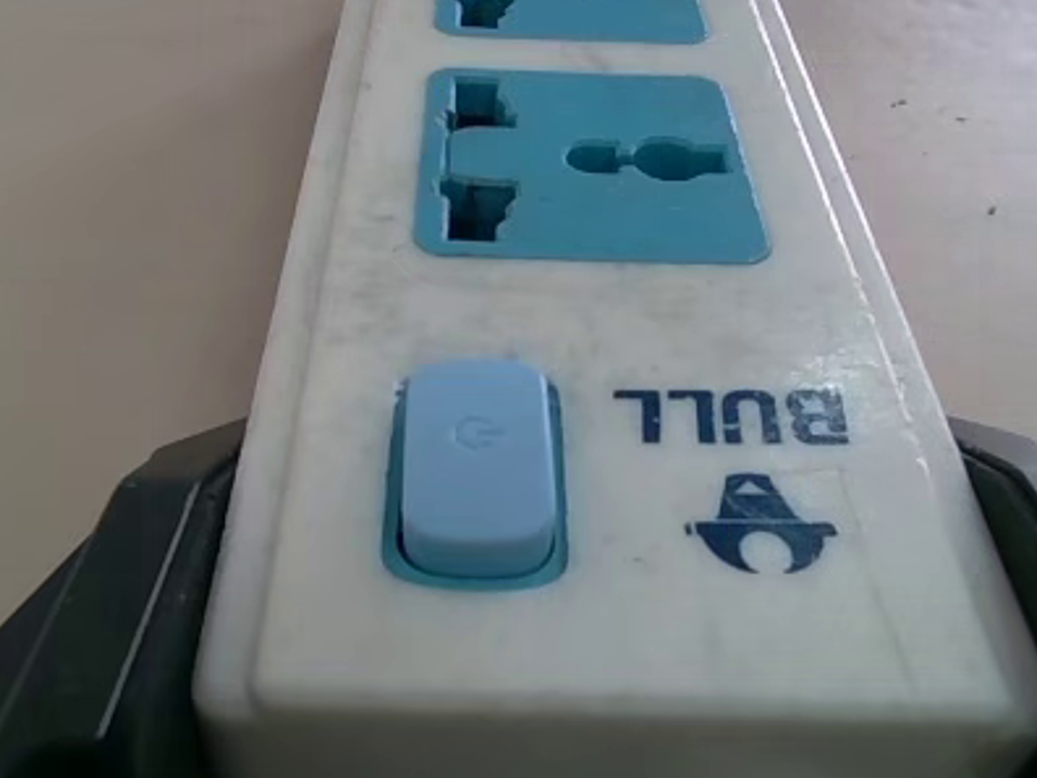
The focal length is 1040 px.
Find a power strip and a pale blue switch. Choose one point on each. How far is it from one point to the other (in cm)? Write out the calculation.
Power strip: pixel (614, 585), depth ≈ 6.9 cm
Pale blue switch: pixel (480, 457), depth ≈ 7.3 cm
Difference in the image plane ≈ 1.2 cm
Depth difference = 7.3 − 6.9 = 0.4 cm
Straight-line distance = √(difference in the image plane² + depth difference²) = √(1.2² + 0.4²) = 1.3 cm
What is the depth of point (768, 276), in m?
0.091
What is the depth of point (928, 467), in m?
0.076
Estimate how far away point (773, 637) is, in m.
0.067
